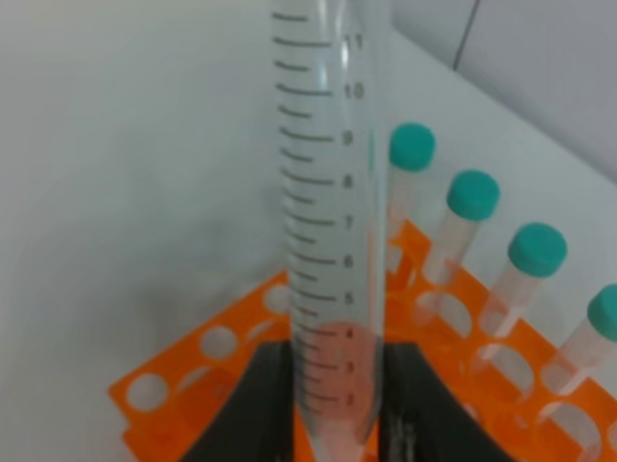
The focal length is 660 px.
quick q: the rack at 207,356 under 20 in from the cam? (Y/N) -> Y
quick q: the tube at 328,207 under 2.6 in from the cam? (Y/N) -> N
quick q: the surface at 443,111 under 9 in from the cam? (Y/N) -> N
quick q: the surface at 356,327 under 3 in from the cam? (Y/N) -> N
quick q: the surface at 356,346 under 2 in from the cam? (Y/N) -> N
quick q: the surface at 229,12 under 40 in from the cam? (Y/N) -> Y
